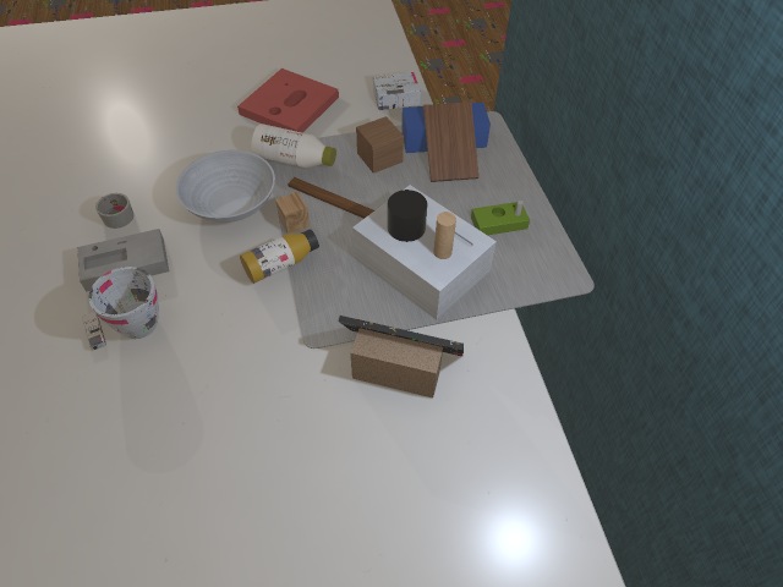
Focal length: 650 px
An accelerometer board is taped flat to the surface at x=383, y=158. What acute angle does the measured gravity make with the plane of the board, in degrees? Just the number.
0
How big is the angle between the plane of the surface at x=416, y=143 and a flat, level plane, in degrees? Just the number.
90
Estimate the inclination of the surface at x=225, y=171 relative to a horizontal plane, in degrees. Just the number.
45
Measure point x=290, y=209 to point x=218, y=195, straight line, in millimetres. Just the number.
146
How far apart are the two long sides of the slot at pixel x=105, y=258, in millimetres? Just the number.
24
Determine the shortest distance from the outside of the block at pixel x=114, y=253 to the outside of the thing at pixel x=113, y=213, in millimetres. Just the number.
43
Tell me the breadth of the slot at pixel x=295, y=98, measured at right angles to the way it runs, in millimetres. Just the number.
27
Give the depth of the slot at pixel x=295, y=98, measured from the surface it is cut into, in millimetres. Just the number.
11
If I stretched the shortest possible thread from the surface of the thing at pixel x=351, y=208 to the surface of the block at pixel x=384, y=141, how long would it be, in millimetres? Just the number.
75
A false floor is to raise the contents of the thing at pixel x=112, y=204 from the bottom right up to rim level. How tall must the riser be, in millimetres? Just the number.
23
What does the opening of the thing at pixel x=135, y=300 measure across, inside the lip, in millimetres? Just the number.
72
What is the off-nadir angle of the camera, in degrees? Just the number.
37
